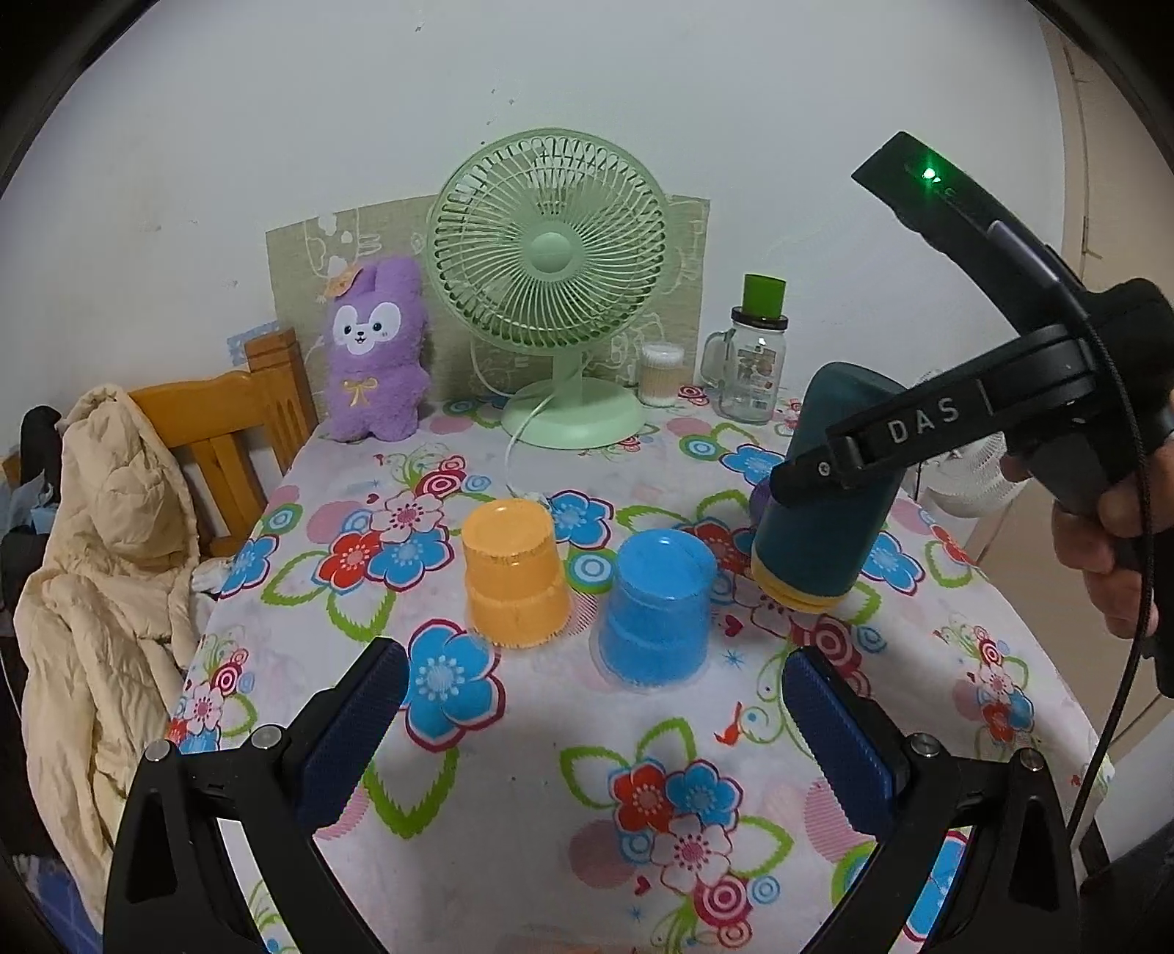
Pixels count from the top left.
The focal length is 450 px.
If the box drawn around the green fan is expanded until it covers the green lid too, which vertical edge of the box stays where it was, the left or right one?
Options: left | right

left

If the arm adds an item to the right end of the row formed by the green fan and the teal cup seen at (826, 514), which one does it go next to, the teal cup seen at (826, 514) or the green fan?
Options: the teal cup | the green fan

the teal cup

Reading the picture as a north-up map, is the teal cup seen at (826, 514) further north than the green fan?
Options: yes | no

no

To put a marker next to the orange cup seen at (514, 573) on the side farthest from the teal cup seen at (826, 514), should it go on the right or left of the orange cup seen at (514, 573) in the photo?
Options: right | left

left

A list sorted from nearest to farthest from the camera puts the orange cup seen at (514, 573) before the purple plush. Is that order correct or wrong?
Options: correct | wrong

correct

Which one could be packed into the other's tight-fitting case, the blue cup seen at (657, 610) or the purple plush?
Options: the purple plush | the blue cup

the blue cup

